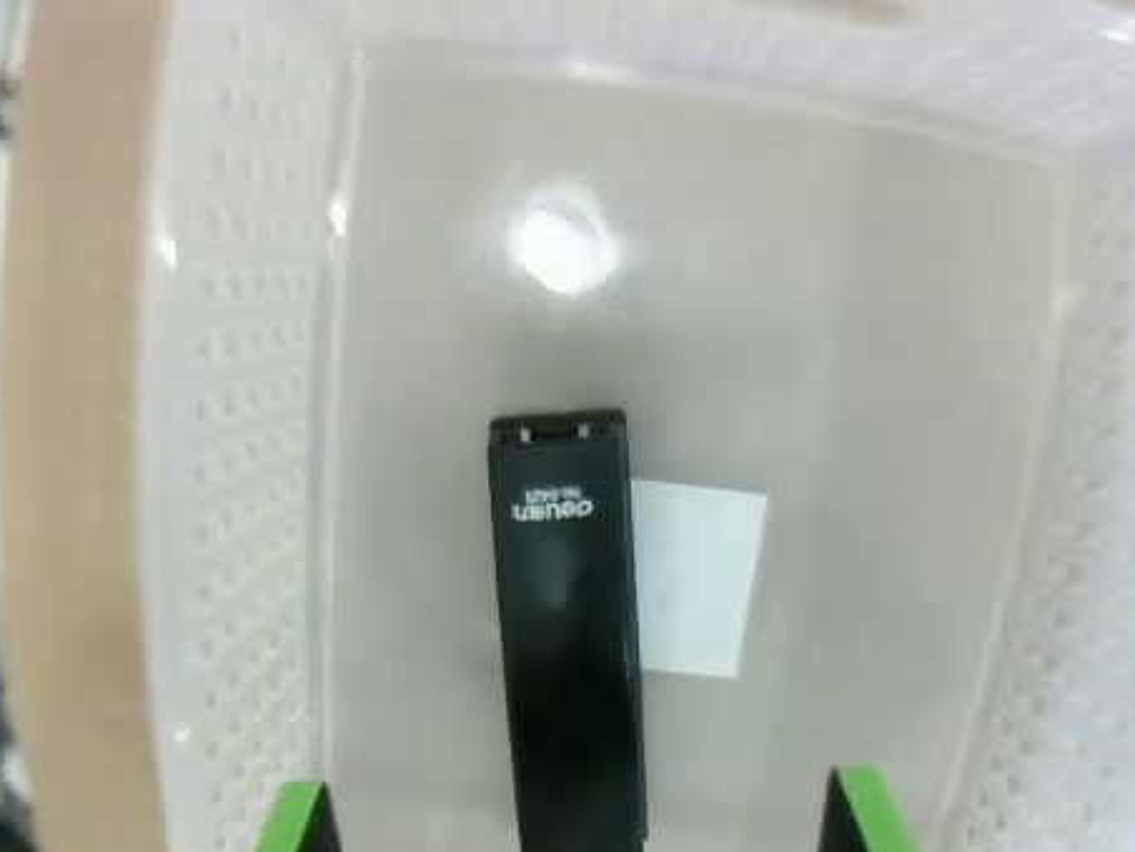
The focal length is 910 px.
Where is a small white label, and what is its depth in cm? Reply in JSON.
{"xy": [700, 577], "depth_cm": 23.0}
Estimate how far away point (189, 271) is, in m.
0.147
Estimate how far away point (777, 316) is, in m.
0.212
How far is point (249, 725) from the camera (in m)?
0.203
